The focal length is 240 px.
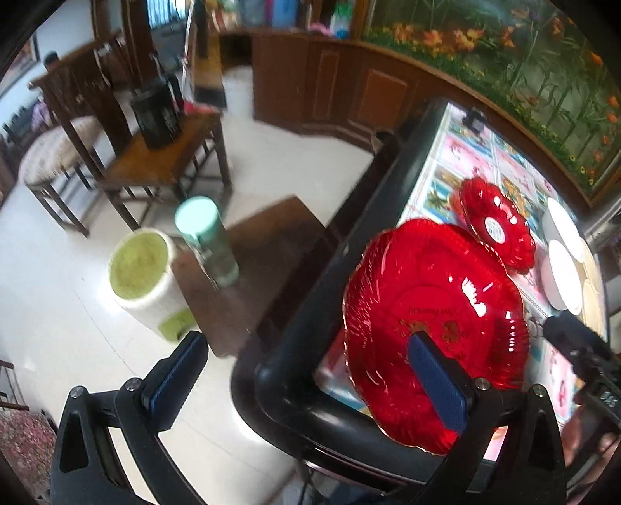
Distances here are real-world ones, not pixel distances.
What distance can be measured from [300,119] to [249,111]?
1.418 ft

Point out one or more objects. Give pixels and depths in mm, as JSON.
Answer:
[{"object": "bin", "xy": [146, 280], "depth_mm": 549}, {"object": "table", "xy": [349, 249], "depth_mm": 224}, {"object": "green-capped bottle", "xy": [208, 241], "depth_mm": 299}]

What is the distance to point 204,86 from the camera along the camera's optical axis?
1371 mm

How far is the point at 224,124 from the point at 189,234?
156.0 cm

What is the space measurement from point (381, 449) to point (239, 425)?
0.788 m

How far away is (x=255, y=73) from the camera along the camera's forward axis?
1117mm

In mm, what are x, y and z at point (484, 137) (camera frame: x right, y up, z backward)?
(439, 312, -411)

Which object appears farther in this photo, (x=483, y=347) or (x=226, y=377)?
(x=226, y=377)

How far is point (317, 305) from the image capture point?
7.76 inches

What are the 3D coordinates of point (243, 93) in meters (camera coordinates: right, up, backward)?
(-0.446, 1.173, -1.300)

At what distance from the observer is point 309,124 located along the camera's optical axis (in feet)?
4.471

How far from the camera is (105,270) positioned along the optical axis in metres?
0.888

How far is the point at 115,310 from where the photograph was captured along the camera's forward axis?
81.9 cm

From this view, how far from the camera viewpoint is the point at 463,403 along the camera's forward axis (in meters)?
0.056

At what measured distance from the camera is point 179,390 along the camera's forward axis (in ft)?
0.231

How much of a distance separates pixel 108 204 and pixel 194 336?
61.33 inches

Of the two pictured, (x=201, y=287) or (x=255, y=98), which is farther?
(x=255, y=98)
